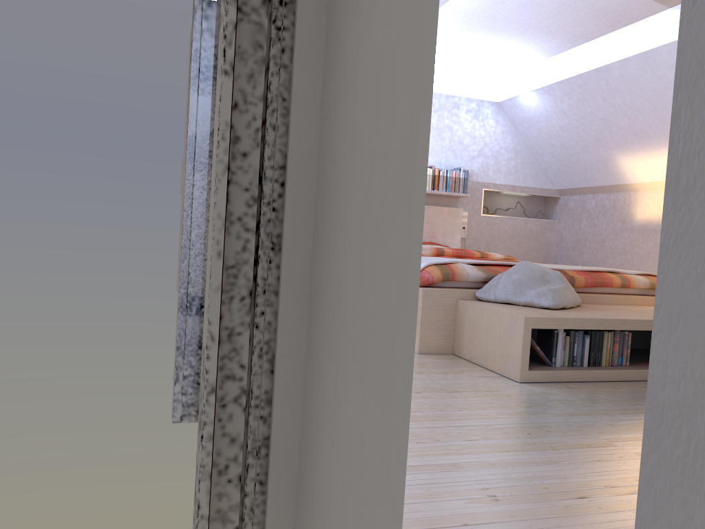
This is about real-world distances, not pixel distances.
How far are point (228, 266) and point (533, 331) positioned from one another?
8.91 feet

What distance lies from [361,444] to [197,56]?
1475 mm

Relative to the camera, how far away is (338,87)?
0.96 meters

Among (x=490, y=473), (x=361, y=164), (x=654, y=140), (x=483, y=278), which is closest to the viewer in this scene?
(x=361, y=164)

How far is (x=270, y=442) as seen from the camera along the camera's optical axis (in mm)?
1073

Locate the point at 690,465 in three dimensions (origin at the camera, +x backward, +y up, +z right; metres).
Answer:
(-0.73, -0.24, 0.40)

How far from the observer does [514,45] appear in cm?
536

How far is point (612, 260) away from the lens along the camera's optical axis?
6.28m

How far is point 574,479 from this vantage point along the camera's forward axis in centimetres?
166

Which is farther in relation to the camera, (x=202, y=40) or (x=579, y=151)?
(x=579, y=151)

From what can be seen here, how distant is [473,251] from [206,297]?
4.78 m

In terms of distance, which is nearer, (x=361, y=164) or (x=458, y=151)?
(x=361, y=164)

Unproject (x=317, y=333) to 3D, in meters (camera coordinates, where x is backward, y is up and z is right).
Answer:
(-1.00, -0.11, -0.06)

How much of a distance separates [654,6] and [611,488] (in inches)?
155

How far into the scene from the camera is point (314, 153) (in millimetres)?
1055

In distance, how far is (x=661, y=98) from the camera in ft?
16.3

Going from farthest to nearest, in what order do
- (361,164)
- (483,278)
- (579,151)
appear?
(579,151), (483,278), (361,164)

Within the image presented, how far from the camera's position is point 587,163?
6305 millimetres

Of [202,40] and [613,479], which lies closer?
[613,479]

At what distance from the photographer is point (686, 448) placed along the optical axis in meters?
0.73

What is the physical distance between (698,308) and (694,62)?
11.8 inches

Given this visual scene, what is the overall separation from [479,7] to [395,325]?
4437 millimetres

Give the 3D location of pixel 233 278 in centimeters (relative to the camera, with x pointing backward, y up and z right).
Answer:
(-105, -2, -21)
